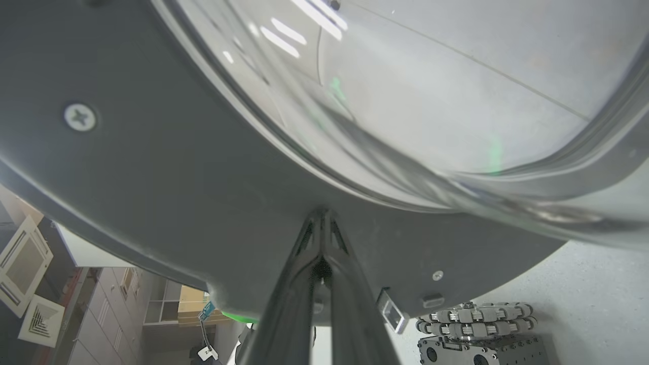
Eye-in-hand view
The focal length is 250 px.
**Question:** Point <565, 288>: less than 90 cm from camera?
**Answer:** yes

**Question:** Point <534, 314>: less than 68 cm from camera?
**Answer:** yes

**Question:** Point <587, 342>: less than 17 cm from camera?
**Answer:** no

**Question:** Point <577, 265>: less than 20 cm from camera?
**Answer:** no

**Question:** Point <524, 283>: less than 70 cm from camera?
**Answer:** yes

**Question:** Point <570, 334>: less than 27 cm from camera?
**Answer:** no

